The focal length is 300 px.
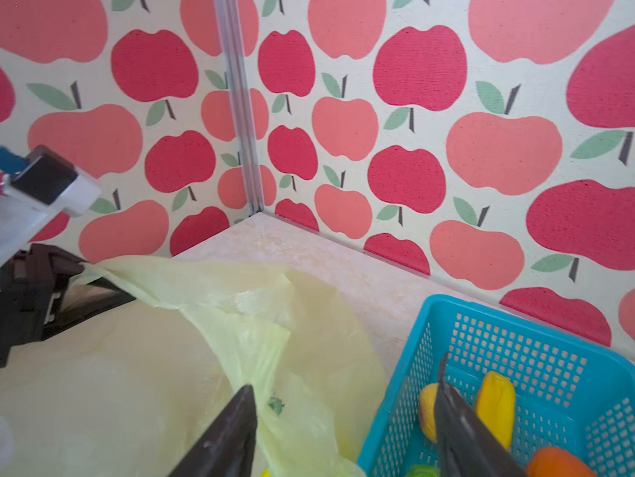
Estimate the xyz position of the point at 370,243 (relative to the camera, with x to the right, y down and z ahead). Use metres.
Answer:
(0.144, 0.011, 0.773)

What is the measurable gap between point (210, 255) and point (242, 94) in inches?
16.69

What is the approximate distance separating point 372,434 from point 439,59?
0.558 metres

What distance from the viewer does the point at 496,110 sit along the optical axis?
486mm

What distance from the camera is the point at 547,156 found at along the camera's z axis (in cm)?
46.3

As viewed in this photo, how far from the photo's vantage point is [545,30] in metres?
0.408

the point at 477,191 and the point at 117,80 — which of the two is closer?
the point at 477,191

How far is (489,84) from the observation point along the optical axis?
480 mm

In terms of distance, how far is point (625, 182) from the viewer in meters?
0.410

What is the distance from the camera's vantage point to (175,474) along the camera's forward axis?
0.214 feet

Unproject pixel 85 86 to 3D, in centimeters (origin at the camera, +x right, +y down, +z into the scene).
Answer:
(-44.2, -27.4, 60.6)

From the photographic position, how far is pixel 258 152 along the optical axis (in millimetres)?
920

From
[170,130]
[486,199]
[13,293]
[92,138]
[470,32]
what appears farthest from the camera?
[170,130]

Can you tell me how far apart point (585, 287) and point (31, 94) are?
1.023m

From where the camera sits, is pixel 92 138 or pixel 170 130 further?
pixel 170 130

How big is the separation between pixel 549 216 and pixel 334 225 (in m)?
0.493

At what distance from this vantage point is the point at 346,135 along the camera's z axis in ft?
2.293

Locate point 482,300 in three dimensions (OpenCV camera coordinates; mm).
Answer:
(365, 126, 630)

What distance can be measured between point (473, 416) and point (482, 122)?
557mm

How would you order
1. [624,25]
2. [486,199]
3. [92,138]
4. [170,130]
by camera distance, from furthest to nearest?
1. [170,130]
2. [92,138]
3. [486,199]
4. [624,25]

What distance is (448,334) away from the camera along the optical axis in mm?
463

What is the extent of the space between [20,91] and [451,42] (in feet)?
2.431

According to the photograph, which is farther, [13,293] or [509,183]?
[509,183]
